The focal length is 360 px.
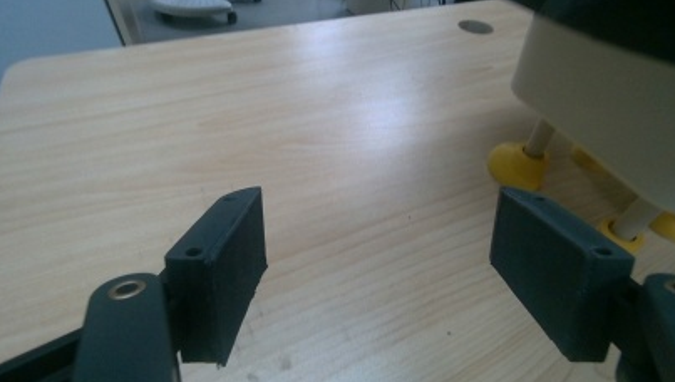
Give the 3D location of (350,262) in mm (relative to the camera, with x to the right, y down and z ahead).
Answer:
(8, 44, 227)

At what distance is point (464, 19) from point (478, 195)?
363 mm

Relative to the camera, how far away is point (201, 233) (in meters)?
0.078

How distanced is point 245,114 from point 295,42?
15.8cm

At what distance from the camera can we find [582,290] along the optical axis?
0.068 meters

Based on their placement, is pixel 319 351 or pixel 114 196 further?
pixel 114 196

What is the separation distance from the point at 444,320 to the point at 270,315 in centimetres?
9.7

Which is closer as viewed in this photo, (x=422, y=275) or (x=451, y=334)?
(x=451, y=334)

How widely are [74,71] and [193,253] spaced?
1.327 feet

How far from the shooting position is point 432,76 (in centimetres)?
40.0

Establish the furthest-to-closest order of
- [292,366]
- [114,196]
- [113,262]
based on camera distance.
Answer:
[114,196] > [113,262] > [292,366]

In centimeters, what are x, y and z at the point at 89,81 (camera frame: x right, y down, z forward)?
(-24.4, -10.8, 35.8)

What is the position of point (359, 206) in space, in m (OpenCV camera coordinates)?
(0.016, 0.011, 0.259)

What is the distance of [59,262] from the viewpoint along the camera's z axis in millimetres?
217

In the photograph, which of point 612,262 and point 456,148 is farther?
point 456,148

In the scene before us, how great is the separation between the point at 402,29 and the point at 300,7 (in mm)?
1787

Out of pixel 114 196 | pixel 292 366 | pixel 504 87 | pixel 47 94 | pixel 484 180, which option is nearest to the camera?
pixel 292 366

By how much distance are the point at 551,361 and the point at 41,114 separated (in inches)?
16.59

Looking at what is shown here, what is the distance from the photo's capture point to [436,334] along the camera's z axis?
0.649 ft

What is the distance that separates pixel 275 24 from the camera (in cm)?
187.9

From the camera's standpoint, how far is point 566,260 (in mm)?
72

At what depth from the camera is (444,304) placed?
0.211 meters

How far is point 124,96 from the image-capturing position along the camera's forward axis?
342mm
